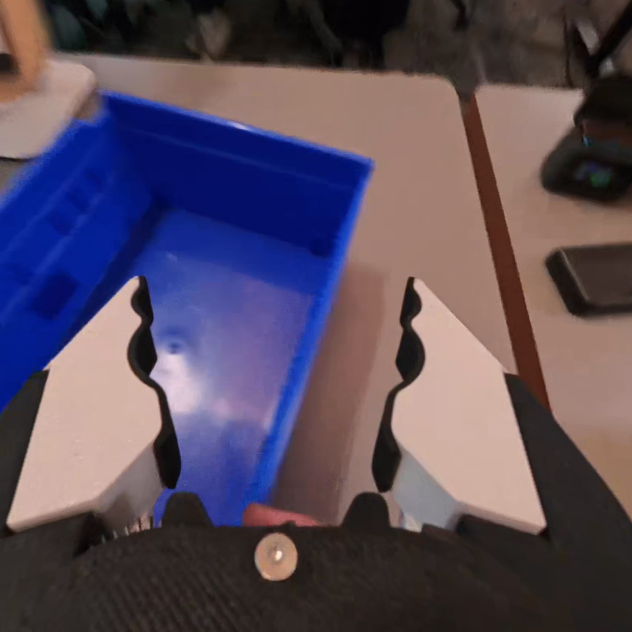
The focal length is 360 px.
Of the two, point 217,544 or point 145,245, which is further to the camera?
point 145,245

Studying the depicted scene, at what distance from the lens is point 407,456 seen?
7.1 centimetres

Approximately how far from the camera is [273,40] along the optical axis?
1663 mm

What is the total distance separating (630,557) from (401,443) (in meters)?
0.034

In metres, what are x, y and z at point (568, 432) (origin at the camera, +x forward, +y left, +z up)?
(0.294, -0.181, -0.085)

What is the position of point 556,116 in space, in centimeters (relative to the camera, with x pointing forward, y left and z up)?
(45.8, -27.7, 23.8)

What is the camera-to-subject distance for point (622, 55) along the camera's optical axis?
1892mm

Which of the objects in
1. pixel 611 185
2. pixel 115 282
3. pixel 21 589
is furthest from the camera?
pixel 611 185

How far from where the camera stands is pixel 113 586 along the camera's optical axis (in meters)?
0.045

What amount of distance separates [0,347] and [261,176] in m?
0.220

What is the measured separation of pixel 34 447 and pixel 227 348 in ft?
0.727

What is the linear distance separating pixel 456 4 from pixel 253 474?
237.6cm

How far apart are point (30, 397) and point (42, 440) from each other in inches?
0.54

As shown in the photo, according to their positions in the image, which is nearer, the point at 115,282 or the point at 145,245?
the point at 115,282

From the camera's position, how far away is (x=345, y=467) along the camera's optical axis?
10.25 inches

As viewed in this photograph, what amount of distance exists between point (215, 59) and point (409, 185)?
5.463ft

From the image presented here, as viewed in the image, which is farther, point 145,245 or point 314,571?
point 145,245

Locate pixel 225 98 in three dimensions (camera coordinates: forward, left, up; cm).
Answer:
(41.2, 11.3, 26.2)

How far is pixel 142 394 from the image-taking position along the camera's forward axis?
0.075 metres

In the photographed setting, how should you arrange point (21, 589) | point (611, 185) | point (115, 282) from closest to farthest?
1. point (21, 589)
2. point (115, 282)
3. point (611, 185)

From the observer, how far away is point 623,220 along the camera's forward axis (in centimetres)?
39.5

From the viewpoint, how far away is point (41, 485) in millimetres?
57

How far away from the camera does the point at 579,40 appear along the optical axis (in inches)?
74.75
